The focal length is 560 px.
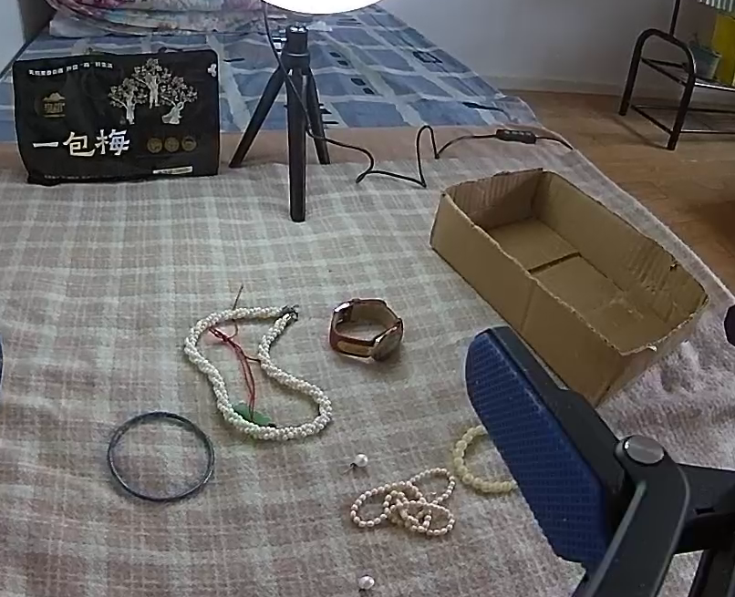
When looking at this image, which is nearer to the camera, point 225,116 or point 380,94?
point 225,116

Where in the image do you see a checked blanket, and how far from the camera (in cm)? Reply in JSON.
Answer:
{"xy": [63, 283], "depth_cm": 44.3}

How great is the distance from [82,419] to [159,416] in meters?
0.054

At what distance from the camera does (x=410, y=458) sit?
38.5 centimetres

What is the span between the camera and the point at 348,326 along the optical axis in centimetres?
47.5

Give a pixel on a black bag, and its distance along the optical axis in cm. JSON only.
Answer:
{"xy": [117, 116], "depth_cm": 54.8}

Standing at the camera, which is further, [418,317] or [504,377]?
[418,317]

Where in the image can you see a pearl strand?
[403,509]

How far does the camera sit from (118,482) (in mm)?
325

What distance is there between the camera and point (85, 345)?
40.0 centimetres

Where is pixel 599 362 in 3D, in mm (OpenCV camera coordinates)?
(183, 57, 415)

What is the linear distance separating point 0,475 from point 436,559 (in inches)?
10.97

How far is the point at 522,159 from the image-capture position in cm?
78.6

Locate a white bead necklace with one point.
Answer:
(258,375)

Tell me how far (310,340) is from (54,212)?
30.8cm

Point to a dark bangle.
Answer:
[159, 457]

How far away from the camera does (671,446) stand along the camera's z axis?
0.417 m

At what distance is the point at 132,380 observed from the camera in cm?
38.5

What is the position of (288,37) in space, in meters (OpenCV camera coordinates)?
(-0.076, -0.270, 0.537)

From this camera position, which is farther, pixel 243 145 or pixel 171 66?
pixel 243 145

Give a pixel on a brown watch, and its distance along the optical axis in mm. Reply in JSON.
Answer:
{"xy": [367, 328], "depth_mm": 476}

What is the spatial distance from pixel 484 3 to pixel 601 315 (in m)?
1.697

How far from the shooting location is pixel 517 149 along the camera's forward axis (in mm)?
809
